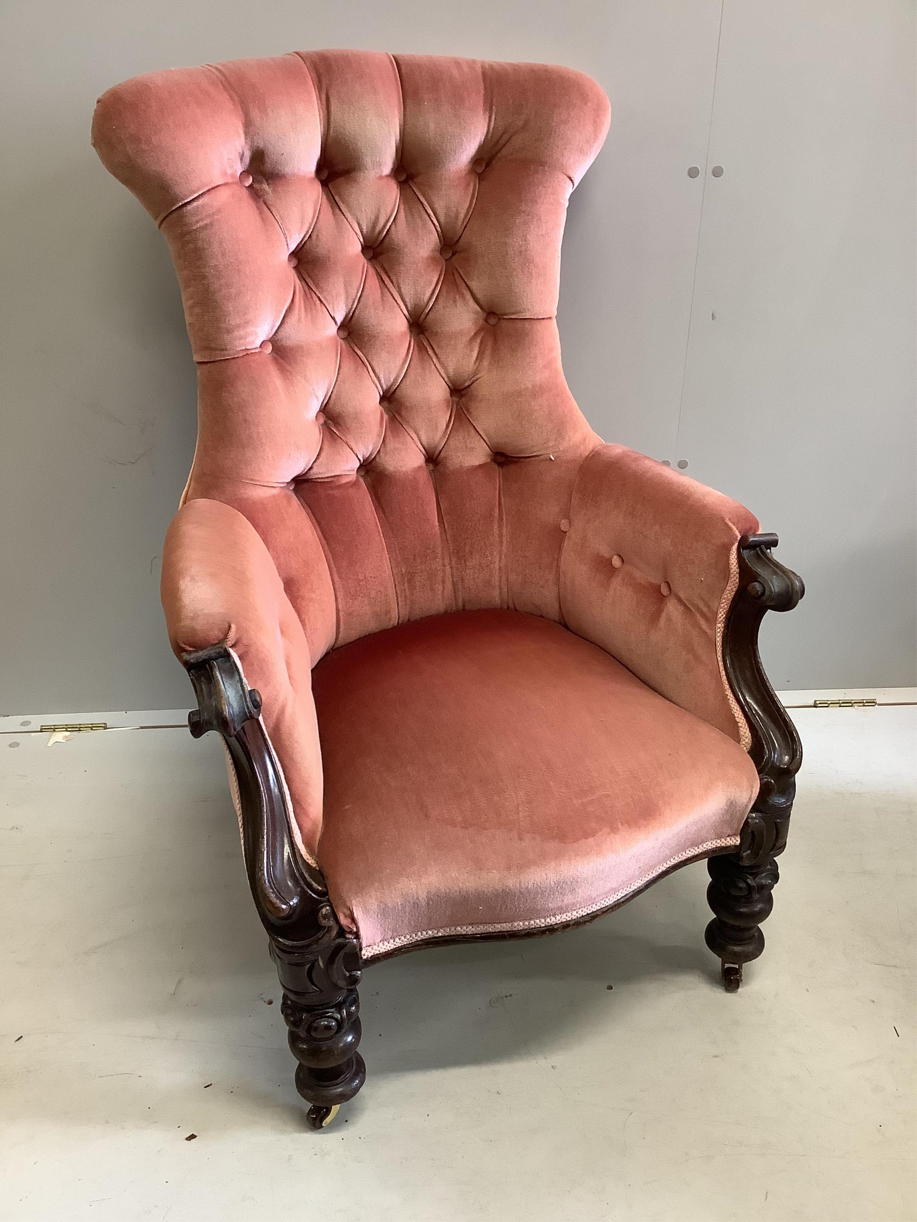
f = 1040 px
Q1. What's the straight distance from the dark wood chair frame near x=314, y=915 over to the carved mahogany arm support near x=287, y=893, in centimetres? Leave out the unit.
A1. 3.8

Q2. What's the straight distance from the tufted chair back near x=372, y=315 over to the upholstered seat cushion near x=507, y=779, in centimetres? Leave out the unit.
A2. 65.5

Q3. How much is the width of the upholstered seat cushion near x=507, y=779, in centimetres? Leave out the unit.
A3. 45.9

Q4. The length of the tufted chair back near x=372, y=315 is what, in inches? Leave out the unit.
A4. 29.1

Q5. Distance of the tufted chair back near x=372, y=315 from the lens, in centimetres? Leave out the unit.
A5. 136.4

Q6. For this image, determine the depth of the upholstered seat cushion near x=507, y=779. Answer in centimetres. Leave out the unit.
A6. 107.4

